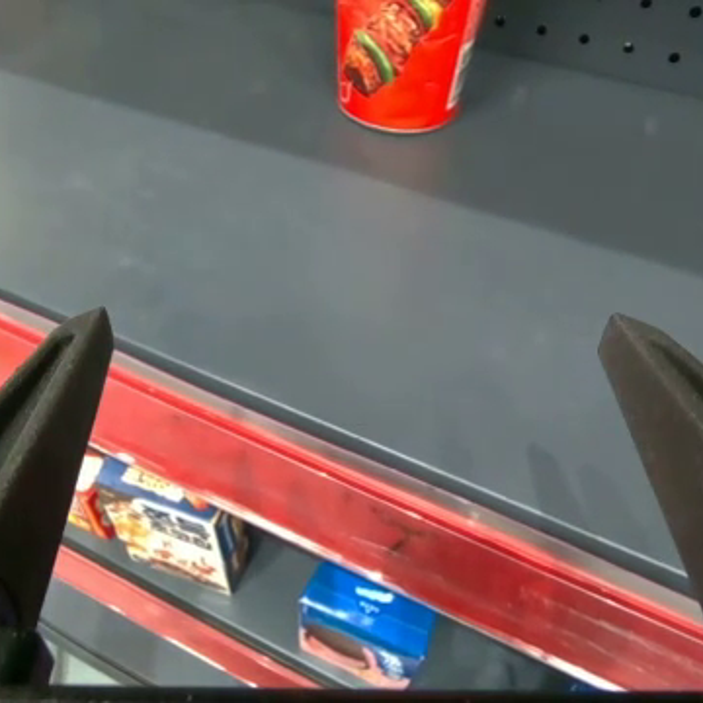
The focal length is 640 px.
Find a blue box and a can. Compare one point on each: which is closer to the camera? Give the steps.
Blue box: pixel (368, 625), depth ≈ 43.6 cm
Can: pixel (403, 38), depth ≈ 29.4 cm
Depths: 29.4 < 43.6
Closer to the camera: can
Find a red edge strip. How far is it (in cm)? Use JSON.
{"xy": [559, 614], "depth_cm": 20.0}
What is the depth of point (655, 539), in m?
0.195
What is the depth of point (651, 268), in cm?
26.6
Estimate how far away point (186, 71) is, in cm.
35.3
